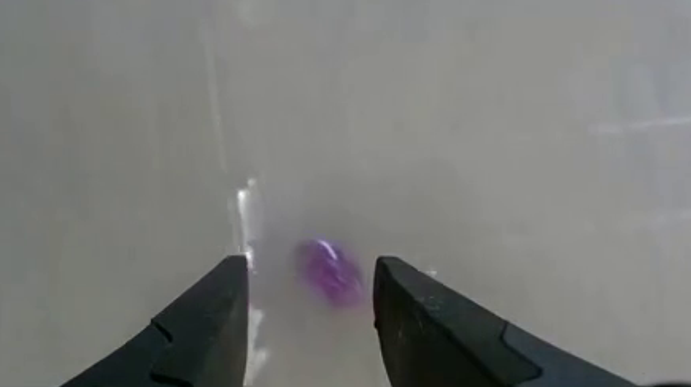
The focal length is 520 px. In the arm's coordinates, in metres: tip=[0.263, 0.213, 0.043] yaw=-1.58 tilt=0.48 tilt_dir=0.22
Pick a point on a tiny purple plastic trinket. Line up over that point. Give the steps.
Tiny purple plastic trinket: at (329, 267)
Spot straight below the gripper: (330, 279)
Error right in the picture ~ 0.000 m
Error up in the picture ~ 0.003 m
Picture right, in the arm's axes = (cos(yaw), sin(yaw)) = (cos(-1.58), sin(-1.58)) = (-0.009, -1.000)
Picture up, in the arm's axes = (-sin(yaw), cos(yaw)) = (1.000, -0.009)
Move = error right * picture right + error up * picture up = 0.000 * (-0.009, -1.000) + 0.003 * (1.000, -0.009) = (0.003, 0.000) m
Target = tip + move = (0.263, 0.213) + (0.003, 0.000) = (0.266, 0.213) m
Length of the move = sqrt(0.003**2 + 0.000**2) = 0.003 m
Lined up before the move (within 0.02 m)? 0.003 < 0.02, so yes
